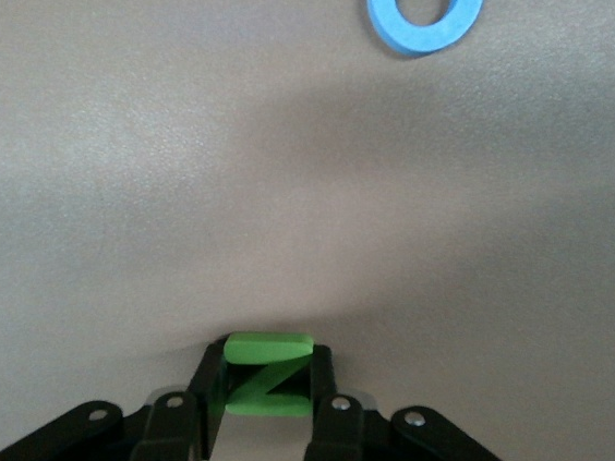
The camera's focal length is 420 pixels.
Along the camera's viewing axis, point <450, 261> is 6 in out.
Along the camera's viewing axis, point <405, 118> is 5 in out.
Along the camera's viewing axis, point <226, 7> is 5 in out.
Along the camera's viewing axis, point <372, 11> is 5 in out.
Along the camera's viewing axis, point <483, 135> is 5 in out.
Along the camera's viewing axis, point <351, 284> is 6 in out.
